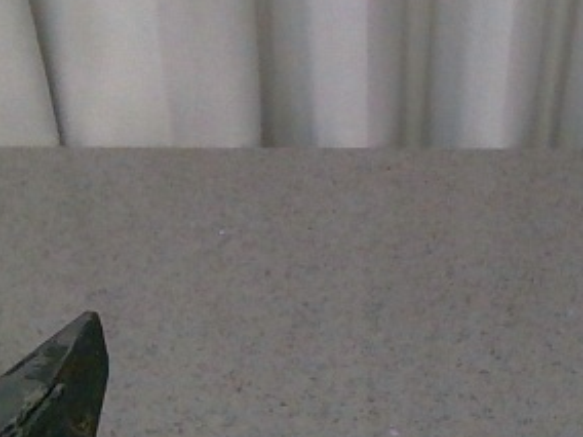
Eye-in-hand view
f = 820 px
Less than 200 millimeters from the camera: is that where point (581, 339) is?
Answer:
No
Q: distance between point (40, 218) and point (407, 31) in mm?
Answer:
333 millimeters
what is distance between point (177, 23) and point (581, 339)
Measure in mm.
Answer:
384 millimeters
hey which is further back, point (27, 382) or point (407, 31)
Answer:
Point (407, 31)
